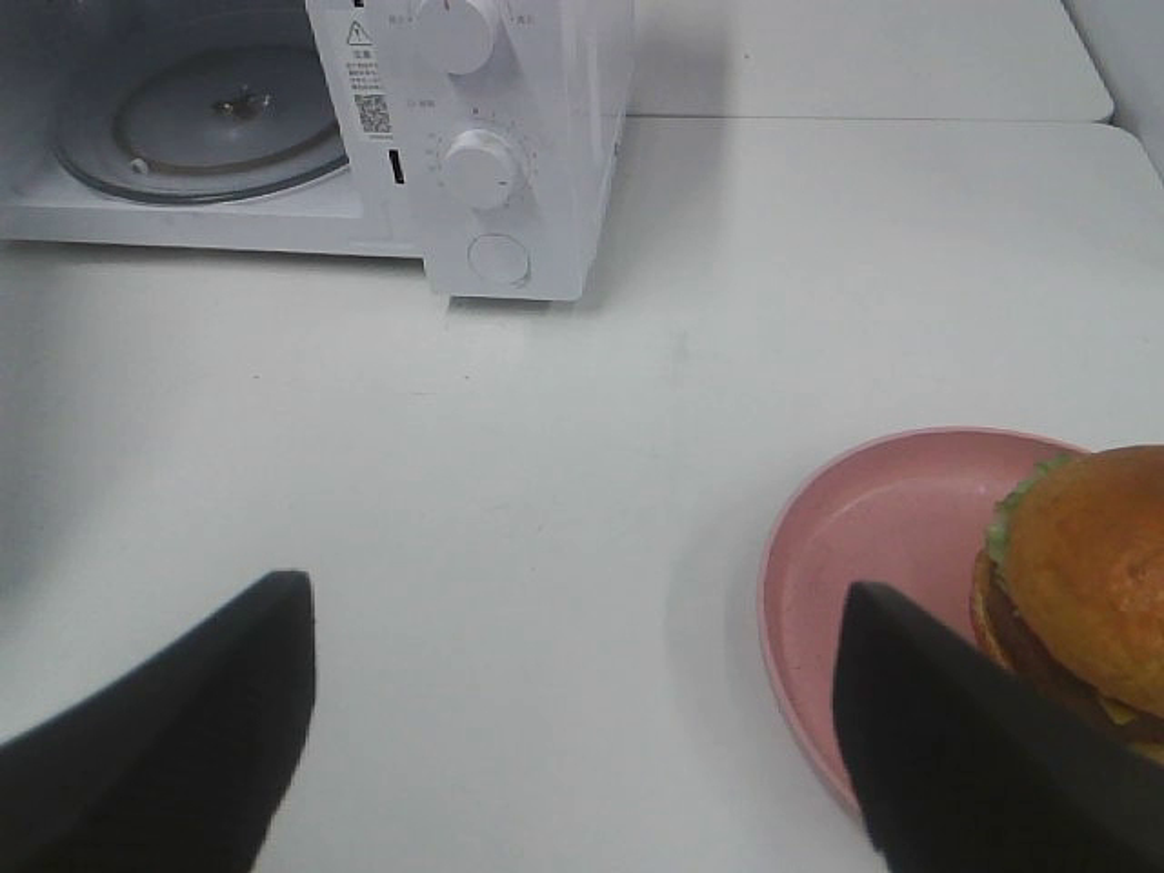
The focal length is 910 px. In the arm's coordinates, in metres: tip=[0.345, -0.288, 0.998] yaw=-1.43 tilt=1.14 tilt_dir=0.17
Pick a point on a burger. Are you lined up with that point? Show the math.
Burger: pixel (1092, 582)
Spot straight below the gripper: below the image
Error right in the image: about 0.159 m
Error up in the image: about 0.103 m
Image right, in the arm's axes = (cos(yaw), sin(yaw)) = (cos(-1.43), sin(-1.43)) = (0.140, -0.990)
Image up, in the arm's axes = (-sin(yaw), cos(yaw)) = (0.990, 0.140)
Move = error right * image right + error up * image up = 0.159 * (0.140, -0.990) + 0.103 * (0.990, 0.140) = (0.124, -0.143) m
Goal = tip + move = (0.345, -0.288) + (0.124, -0.143) = (0.469, -0.431) m
Length of the move = sqrt(0.124^2 + (-0.143)^2) = 0.189 m
Lined up (within 0.02 m)? 0.189 >= 0.02, so no
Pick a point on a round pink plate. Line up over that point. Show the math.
Round pink plate: pixel (873, 544)
Spot straight below the gripper: below the image
Error right in the image: about 0.123 m
Error up in the image: about 0.179 m
Image right, in the arm's axes = (cos(yaw), sin(yaw)) = (cos(-1.43), sin(-1.43)) = (0.140, -0.990)
Image up, in the arm's axes = (-sin(yaw), cos(yaw)) = (0.990, 0.140)
Move = error right * image right + error up * image up = 0.123 * (0.140, -0.990) + 0.179 * (0.990, 0.140) = (0.194, -0.097) m
Goal = tip + move = (0.345, -0.288) + (0.194, -0.097) = (0.539, -0.385) m
Length of the move = sqrt(0.194^2 + (-0.097)^2) = 0.217 m
Lined up before moving (within 0.02 m)? 0.217 >= 0.02, so no
